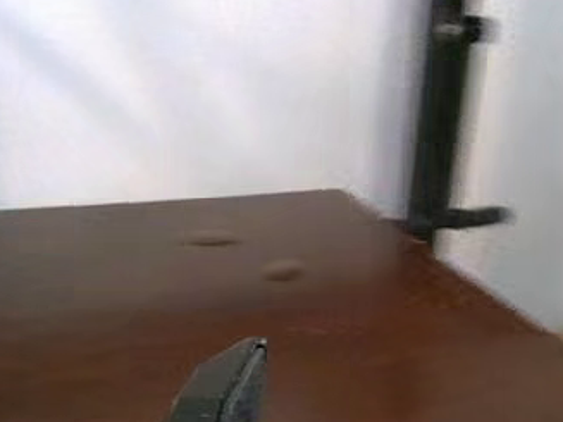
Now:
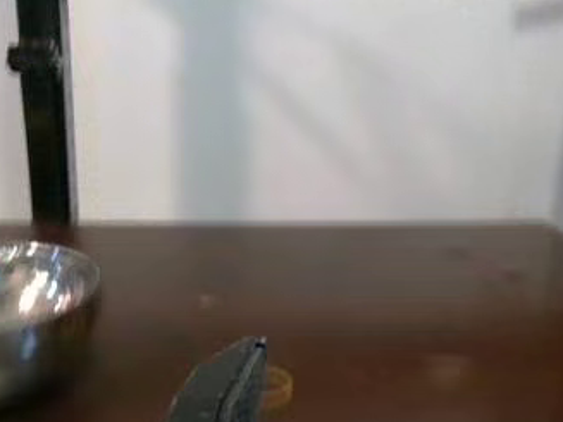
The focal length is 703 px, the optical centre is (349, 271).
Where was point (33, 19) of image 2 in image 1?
out of view
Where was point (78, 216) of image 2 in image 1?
out of view
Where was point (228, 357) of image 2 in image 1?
on the gripper
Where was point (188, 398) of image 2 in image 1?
on the gripper
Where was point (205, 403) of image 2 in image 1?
on the gripper
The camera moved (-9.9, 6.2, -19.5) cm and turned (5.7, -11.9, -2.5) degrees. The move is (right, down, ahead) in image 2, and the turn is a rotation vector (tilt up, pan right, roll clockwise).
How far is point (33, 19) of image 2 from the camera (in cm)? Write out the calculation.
In image 1: out of view, so can't triangulate
Depth by eye ≈ 74.2 cm
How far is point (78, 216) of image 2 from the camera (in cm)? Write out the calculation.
In image 1: out of view, so can't triangulate
Depth by eye ≈ 87.4 cm
